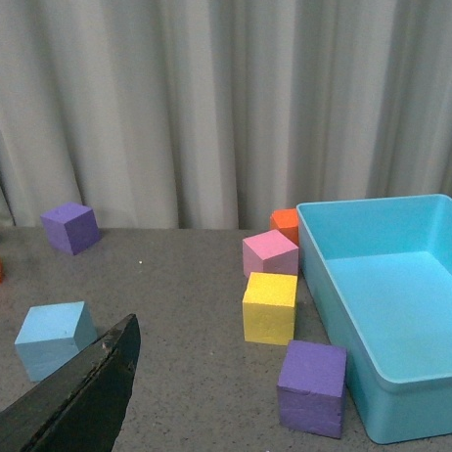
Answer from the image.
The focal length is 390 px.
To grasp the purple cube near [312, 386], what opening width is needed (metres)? Approximately 0.059 m.
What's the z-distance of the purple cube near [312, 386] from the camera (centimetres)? Approximately 34.4 cm.
